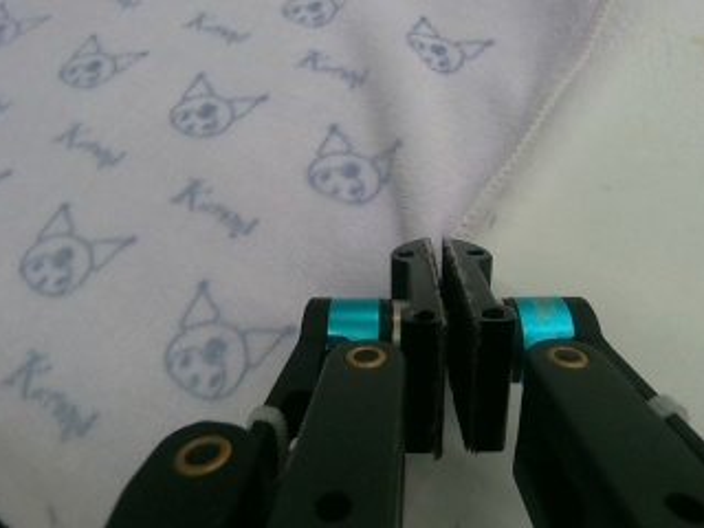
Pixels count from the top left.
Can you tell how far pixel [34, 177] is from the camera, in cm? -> Around 14.5 centimetres.
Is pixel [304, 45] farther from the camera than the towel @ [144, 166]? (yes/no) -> Yes
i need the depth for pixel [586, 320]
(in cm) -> I'd say 7.5 centimetres.
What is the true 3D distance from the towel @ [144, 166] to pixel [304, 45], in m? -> The distance is about 0.068 metres.
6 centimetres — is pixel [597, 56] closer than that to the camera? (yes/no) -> No
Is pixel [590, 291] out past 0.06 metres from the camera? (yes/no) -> Yes
